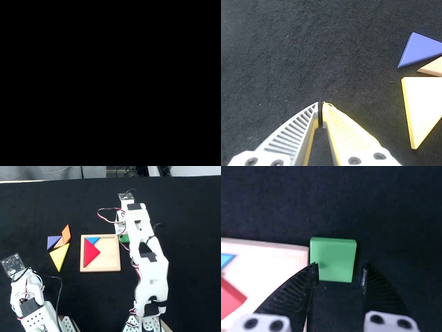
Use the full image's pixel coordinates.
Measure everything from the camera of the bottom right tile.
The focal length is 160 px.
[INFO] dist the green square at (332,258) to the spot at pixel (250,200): 8 centimetres
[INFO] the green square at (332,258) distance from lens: 13 centimetres
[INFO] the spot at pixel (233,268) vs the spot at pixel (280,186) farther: The spot at pixel (233,268)
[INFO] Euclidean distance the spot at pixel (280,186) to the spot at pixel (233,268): 9 centimetres
